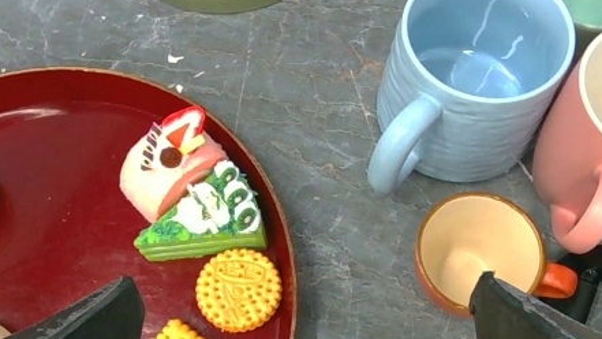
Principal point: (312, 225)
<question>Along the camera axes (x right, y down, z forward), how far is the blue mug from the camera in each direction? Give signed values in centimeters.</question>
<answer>10.4, -11.2, 35.2</answer>
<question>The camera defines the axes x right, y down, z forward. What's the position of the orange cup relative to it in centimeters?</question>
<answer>8.8, 0.6, 31.2</answer>
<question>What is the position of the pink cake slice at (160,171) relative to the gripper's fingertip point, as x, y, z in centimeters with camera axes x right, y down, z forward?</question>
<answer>-8.0, -4.5, 16.7</answer>
